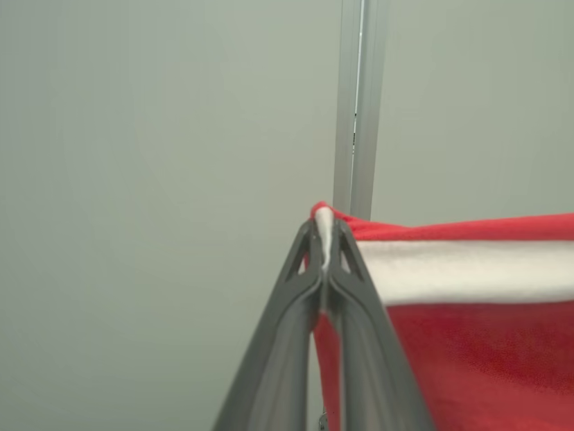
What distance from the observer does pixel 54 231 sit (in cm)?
51.7

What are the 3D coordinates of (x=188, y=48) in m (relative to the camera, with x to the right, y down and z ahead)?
(-0.133, -0.228, 0.465)

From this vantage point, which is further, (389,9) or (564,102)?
(564,102)

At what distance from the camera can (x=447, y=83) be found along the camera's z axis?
1.793 ft

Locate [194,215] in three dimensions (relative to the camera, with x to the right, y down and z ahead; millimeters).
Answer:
(-143, 0, 539)

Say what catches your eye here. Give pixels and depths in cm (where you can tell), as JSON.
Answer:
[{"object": "metal post", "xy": [364, 91], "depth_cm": 52.9}, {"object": "garment", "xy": [562, 333]}]

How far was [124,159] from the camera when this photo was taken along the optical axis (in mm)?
496

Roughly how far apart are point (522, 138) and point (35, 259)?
83.8 cm

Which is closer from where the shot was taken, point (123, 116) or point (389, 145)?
point (123, 116)

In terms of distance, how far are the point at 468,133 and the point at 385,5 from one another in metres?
0.26

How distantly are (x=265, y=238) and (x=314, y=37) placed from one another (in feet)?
1.04

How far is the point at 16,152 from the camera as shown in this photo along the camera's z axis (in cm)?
47.0

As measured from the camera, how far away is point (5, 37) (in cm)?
43.0

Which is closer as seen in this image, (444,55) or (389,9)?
(389,9)

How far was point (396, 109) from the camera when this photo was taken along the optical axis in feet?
1.79

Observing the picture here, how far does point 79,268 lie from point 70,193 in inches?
4.64

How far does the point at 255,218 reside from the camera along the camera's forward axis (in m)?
0.55

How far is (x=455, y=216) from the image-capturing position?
603mm
